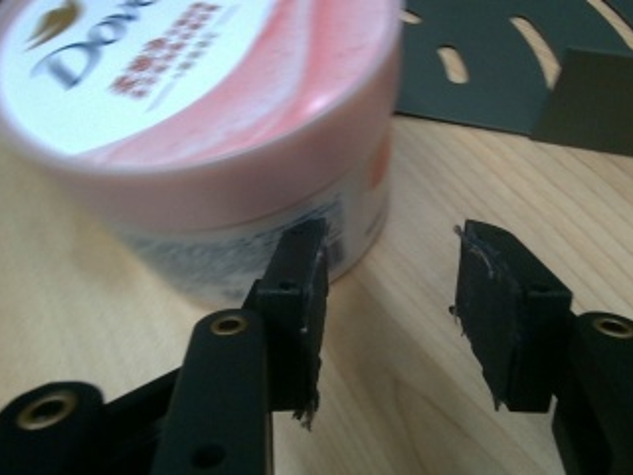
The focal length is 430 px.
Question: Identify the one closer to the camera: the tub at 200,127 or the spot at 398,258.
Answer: The nearer to the camera, of the tub at 200,127 and the spot at 398,258, is the tub at 200,127.

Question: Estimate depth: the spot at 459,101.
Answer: The distance between the lens and the spot at 459,101 is 169 millimeters.

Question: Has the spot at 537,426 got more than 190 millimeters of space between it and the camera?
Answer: no

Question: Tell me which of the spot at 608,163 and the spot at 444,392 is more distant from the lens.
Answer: Depth comparison of the spot at 608,163 and the spot at 444,392: the farther is the spot at 608,163.

